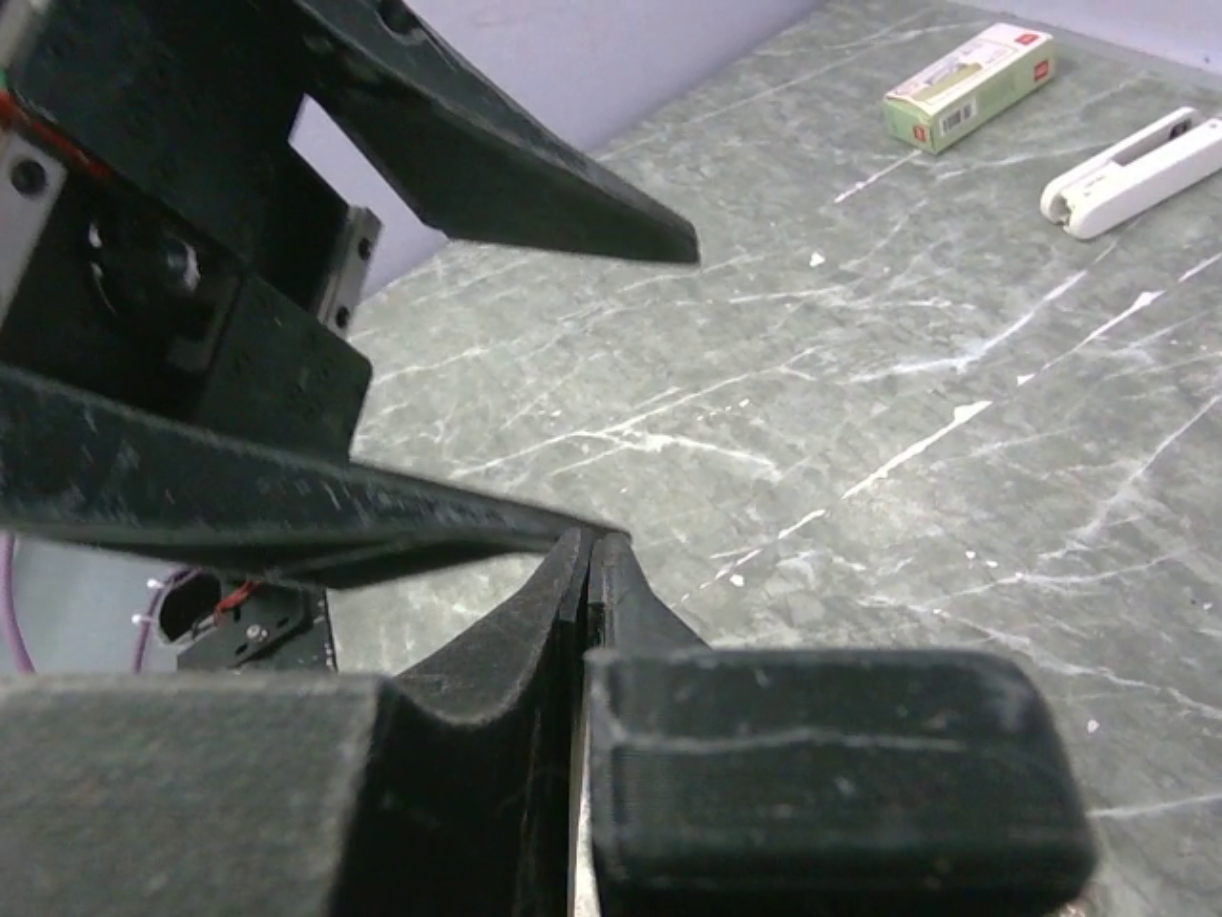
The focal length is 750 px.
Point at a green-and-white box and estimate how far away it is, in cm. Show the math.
Pixel: (1007, 62)
Opposite edges: (951, 54), (991, 117)
Size in the image = sqrt((991 - 951)^2 + (117 - 54)^2) = 75 px
Physical size: about 5.9 cm
Depth = focal length * physical size / size in the image = 750 * 5.9 / 75 = 59.0 cm
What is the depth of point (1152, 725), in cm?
30.9
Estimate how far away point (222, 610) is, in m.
0.558
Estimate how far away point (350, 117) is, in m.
0.162
